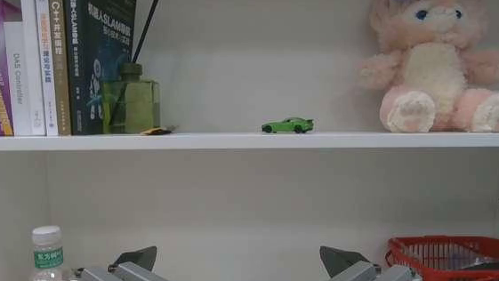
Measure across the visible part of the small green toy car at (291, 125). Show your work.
True span: about 8.1 cm
Edges: (261, 125), (313, 125)
Span in pixels = 313 - 261 = 52 px
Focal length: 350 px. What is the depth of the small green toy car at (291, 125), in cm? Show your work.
Depth = focal length * true span / span in pixels = 350 * 8.1 / 52 = 54.5 cm
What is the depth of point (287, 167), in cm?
73.0
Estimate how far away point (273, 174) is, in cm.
73.1
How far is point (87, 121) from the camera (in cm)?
53.6
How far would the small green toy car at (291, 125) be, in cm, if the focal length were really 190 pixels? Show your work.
Depth = focal length * true span / span in pixels = 190 * 8.1 / 52 = 29.6 cm
